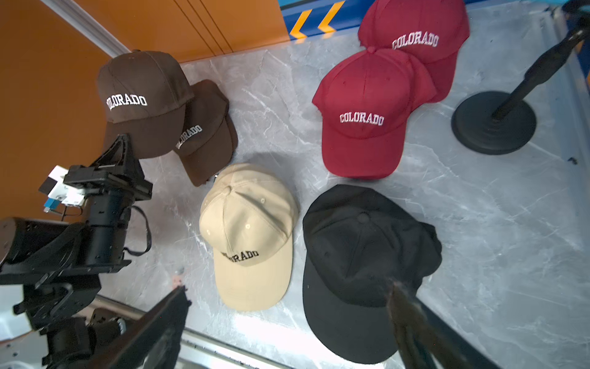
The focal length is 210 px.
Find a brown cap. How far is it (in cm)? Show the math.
Location: (207, 141)
Edge pixels: (195, 186), (220, 90)
Apparent span = sqrt((220 - 195)^2 + (186 - 90)^2) = 99 px
Physical span ≈ 25.2 cm
Depth = focal length * physical span / apparent span = 210 * 25.2 / 99 = 53.5 cm
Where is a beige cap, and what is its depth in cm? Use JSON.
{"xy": [249, 208], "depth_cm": 35.0}
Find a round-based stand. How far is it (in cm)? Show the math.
Location: (490, 136)
Edge pixels: (493, 91), (493, 154)
Apparent span = 154 - 91 = 63 px
Physical span ≈ 11.3 cm
Depth = focal length * physical span / apparent span = 210 * 11.3 / 63 = 37.7 cm
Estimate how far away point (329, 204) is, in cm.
36.3
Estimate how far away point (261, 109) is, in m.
0.560
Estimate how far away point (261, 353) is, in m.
0.383
